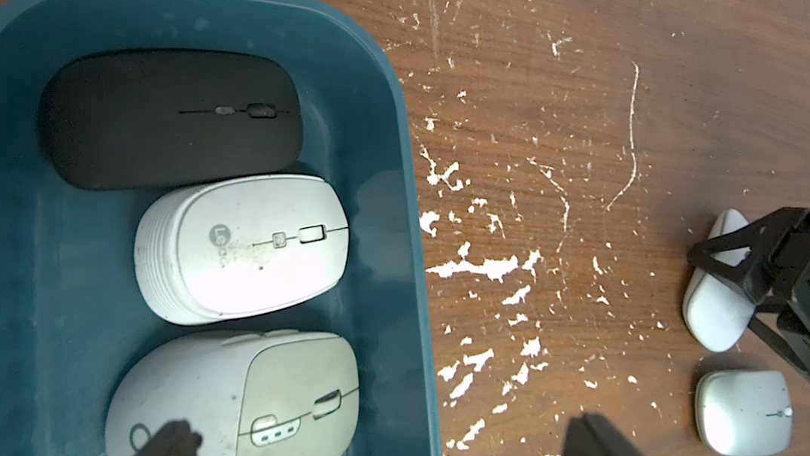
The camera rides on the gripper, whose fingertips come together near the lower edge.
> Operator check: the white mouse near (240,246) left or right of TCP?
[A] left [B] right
A
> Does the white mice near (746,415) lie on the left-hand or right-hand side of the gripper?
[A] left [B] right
B
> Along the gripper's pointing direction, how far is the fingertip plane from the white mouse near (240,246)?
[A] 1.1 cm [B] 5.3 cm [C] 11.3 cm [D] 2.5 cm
C
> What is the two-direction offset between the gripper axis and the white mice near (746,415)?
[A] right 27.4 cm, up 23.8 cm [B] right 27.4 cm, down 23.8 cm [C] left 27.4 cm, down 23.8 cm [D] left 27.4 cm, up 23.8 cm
B
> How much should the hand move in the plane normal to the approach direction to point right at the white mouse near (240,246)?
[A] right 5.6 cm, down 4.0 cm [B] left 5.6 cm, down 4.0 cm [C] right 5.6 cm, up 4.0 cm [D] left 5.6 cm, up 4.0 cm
B
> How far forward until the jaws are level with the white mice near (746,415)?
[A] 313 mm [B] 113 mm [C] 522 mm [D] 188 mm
D
